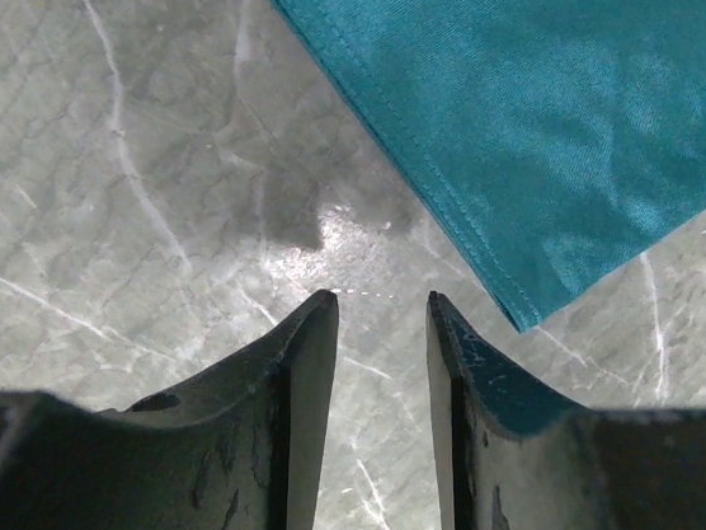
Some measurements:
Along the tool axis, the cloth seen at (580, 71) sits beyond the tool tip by 5.3 centimetres.
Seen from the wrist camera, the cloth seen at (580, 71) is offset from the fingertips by 5.6 centimetres to the right.
